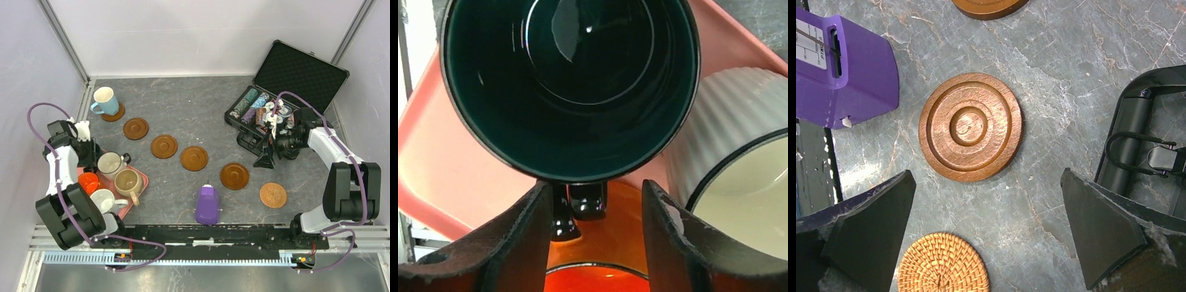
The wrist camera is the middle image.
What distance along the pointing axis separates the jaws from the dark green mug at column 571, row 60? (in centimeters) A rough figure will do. about 5 centimeters
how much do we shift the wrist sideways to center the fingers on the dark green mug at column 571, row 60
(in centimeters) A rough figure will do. left by 1 centimeter
